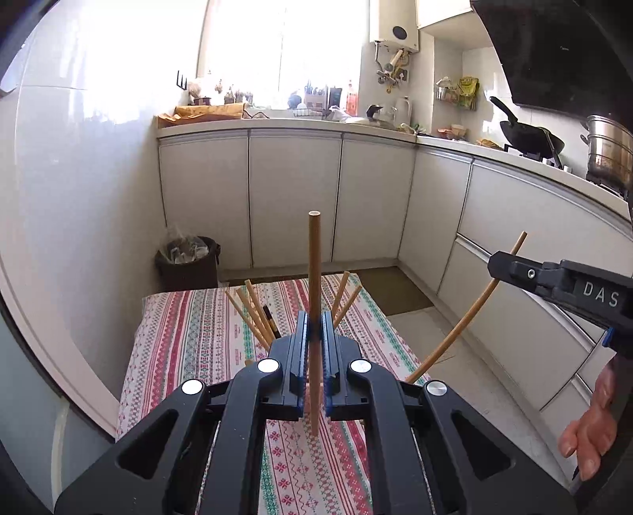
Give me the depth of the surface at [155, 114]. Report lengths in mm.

Estimated at 702 mm.

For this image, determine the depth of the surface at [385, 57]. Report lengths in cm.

I'd estimate 120.8 cm.

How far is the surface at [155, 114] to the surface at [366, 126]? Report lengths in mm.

~924 mm

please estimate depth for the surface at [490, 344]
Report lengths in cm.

It's 73.3 cm away.

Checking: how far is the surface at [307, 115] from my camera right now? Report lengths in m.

It's about 1.275 m away.

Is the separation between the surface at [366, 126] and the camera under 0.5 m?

no

